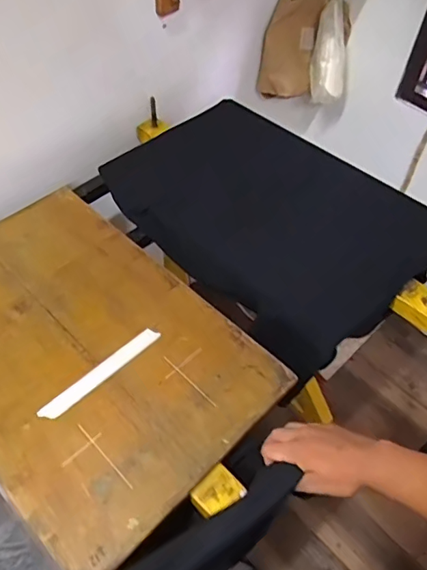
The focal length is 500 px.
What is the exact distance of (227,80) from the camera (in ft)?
4.187

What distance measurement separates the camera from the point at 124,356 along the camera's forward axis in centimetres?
77.8

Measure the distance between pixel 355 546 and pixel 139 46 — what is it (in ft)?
4.568

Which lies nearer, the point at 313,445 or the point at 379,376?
the point at 313,445

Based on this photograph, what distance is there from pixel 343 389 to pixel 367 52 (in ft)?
3.450

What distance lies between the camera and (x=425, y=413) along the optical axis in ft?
5.415

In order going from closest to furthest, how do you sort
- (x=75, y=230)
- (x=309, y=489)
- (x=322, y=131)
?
1. (x=309, y=489)
2. (x=75, y=230)
3. (x=322, y=131)

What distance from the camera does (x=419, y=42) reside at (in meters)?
1.239

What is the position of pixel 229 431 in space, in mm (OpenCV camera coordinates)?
(23, 207, 710)

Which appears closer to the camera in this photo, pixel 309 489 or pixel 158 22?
pixel 309 489

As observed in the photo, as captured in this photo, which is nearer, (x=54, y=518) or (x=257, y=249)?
(x=54, y=518)

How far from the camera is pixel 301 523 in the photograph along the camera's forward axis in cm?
142.4

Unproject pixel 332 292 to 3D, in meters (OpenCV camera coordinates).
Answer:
(0.221, 0.014, 0.929)

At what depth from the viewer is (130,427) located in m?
0.709

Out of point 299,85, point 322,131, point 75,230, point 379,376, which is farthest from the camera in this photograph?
point 379,376

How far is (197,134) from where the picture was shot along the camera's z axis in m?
1.024

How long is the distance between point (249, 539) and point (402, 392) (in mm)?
1149

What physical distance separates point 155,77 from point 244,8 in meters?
0.294

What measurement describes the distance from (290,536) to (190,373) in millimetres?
890

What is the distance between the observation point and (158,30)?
1052mm

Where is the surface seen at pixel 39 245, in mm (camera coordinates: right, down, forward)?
(-317, -72, 909)

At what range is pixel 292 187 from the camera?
3.175 feet

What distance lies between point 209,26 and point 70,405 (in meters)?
0.910
